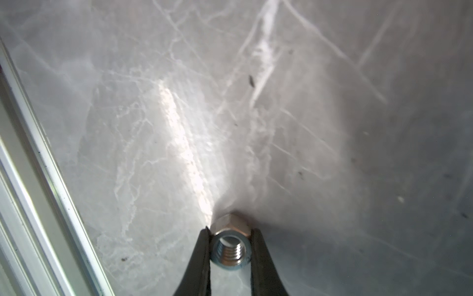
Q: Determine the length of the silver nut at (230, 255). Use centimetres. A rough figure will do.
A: 3cm
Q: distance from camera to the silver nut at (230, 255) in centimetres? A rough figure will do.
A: 7cm
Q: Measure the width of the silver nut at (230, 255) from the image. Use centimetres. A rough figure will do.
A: 2cm
